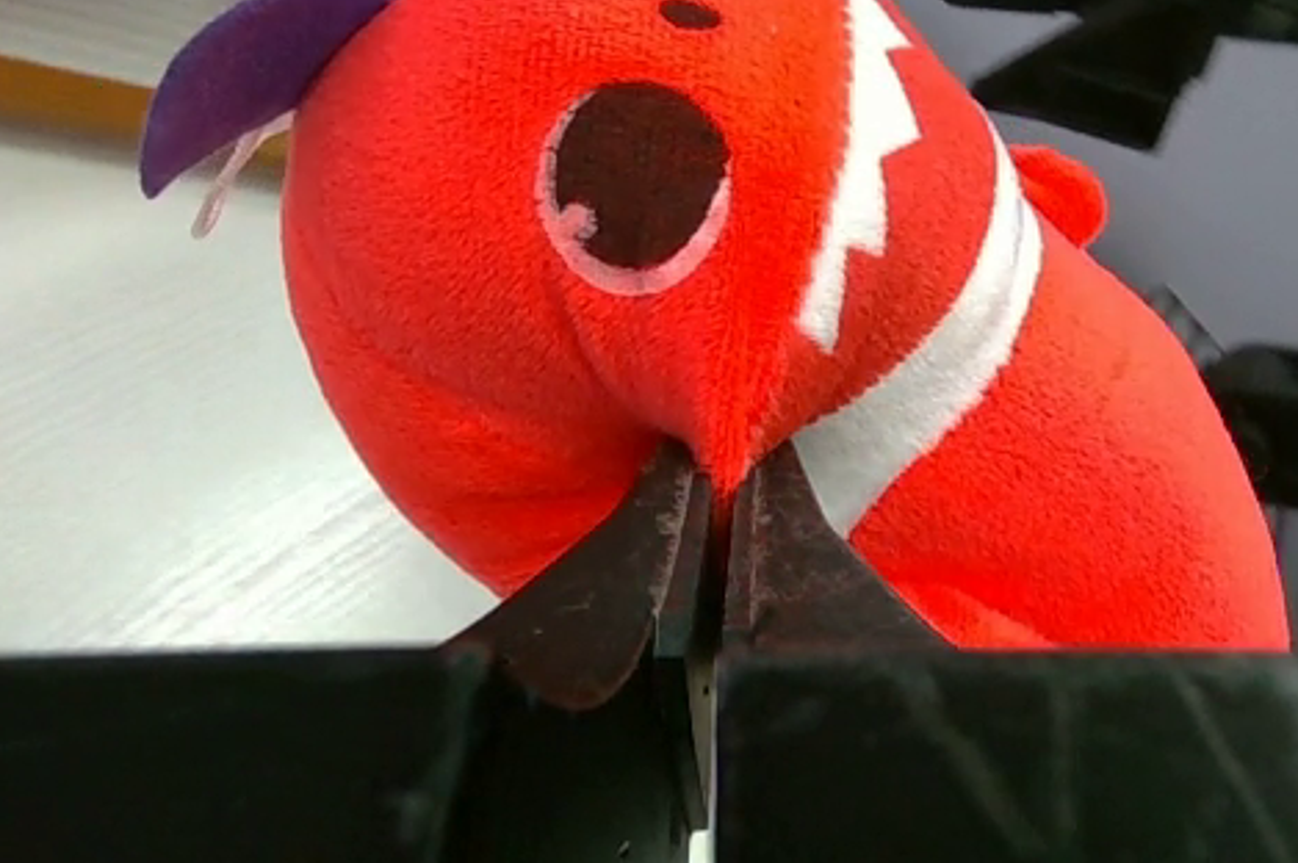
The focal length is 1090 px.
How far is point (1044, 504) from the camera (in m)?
0.147
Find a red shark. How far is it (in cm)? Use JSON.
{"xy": [715, 175], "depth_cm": 12.4}
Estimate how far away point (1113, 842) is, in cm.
3.0
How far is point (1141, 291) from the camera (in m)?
0.872
